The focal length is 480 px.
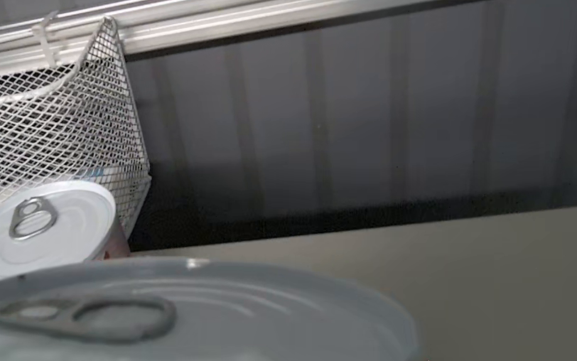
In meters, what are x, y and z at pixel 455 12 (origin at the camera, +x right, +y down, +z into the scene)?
(0.102, -0.103, 0.345)

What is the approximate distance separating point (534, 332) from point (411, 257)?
0.056 meters

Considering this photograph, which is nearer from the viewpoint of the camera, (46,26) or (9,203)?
(9,203)

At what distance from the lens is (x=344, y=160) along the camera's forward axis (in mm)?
396

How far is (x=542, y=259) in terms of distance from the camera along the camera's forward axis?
244 mm

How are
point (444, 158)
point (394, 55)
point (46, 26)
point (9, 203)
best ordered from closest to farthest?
point (9, 203) < point (46, 26) < point (394, 55) < point (444, 158)

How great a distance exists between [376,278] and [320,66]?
0.168 metres

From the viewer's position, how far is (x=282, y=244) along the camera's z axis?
0.869 feet

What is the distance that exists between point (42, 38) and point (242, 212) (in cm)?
20.9

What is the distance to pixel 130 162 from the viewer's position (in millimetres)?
312

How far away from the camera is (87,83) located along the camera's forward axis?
25.4cm

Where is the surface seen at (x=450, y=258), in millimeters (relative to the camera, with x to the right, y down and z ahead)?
(70, 34, 248)

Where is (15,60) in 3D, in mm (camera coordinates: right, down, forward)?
(-200, -83, 314)

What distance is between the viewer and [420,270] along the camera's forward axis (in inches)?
9.58

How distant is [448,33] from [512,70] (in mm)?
52

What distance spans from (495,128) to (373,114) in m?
0.085

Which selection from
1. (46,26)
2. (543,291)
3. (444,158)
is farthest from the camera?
(444,158)

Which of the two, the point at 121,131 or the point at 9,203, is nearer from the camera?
the point at 9,203

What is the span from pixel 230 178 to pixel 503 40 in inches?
8.22

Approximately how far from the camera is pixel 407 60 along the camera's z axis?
1.177ft

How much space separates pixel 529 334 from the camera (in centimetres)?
21.1

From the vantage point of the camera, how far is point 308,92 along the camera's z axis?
1.198 feet
